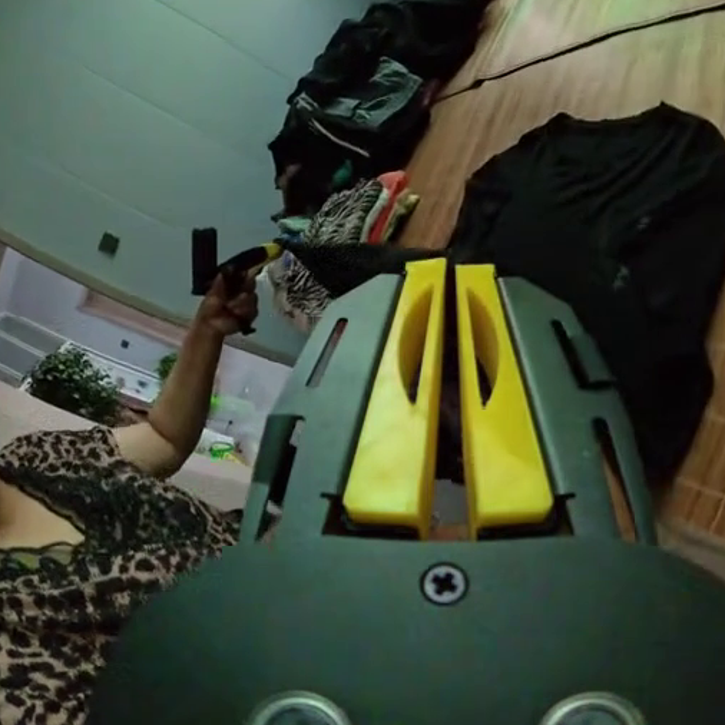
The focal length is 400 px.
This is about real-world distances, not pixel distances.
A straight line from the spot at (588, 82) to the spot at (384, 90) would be seventy-eight centimetres long.
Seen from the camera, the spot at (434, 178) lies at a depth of one hundred centimetres.
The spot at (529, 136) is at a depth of sixty-eight centimetres.
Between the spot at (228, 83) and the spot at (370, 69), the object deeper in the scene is the spot at (228, 83).
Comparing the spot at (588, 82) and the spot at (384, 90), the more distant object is the spot at (384, 90).
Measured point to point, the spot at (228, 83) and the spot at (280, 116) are forty-two centimetres apart.
